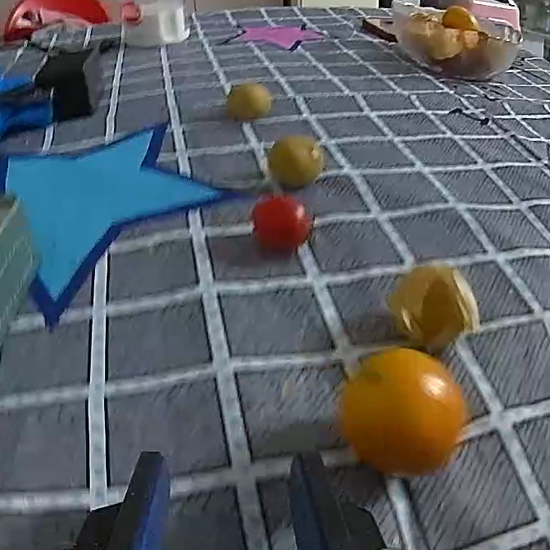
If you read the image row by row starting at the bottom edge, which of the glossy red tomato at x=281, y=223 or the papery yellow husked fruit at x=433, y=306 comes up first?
the papery yellow husked fruit

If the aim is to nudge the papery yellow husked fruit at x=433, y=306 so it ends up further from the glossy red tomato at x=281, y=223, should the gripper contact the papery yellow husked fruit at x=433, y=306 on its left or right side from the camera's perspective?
left

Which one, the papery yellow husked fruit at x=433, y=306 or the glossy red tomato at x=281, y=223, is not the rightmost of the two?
the glossy red tomato

